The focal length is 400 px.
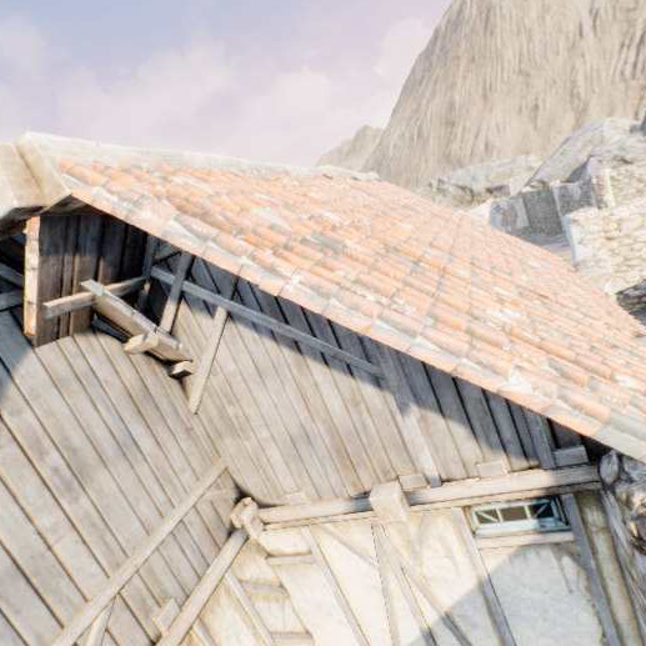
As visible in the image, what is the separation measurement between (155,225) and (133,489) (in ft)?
6.15

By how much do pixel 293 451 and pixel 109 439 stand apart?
1322 mm

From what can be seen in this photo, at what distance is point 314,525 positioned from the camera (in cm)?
360

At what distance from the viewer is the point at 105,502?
8.64 ft

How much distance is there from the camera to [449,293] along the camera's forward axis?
2521 millimetres

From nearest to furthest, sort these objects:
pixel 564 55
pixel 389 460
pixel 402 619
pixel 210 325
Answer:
pixel 389 460 < pixel 210 325 < pixel 402 619 < pixel 564 55

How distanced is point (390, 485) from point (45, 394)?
238 centimetres

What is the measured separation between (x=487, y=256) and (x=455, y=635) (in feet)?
12.4

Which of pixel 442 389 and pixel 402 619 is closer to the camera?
pixel 442 389

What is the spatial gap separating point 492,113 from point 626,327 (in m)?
70.4

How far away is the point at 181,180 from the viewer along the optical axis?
2.59 metres

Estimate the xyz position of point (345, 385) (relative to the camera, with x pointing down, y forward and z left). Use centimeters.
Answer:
(46, 289, -17)

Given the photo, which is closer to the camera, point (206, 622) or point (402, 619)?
point (206, 622)

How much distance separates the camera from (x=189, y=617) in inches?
111

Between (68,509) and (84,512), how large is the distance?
102 mm

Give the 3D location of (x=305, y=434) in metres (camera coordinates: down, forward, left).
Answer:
(0.89, 3.18, 0.13)

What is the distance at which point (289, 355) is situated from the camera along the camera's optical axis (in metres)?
2.99

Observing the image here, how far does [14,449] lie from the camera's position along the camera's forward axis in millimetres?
2318

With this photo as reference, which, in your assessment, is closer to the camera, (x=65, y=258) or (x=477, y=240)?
(x=65, y=258)

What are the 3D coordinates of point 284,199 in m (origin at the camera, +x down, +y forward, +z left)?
(-0.98, 3.24, 0.29)

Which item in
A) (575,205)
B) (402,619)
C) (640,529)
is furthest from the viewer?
(575,205)

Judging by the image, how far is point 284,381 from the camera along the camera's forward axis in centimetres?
309

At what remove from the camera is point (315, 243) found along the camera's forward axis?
242 cm
